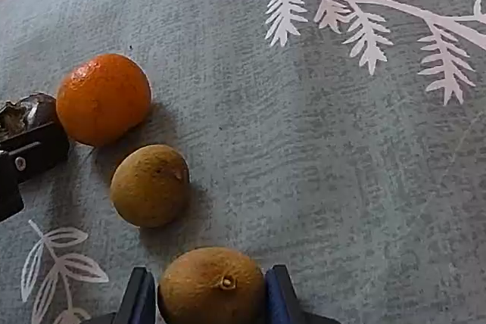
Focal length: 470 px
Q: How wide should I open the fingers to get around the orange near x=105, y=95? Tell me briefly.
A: The breadth of the orange near x=105, y=95 is about 1.5 inches.
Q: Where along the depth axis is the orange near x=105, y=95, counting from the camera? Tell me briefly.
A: The orange near x=105, y=95 sits 7.0 inches from the camera.
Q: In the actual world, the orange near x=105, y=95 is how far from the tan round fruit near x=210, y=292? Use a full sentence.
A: As the crow flies, the orange near x=105, y=95 to the tan round fruit near x=210, y=292 is 3.8 inches.
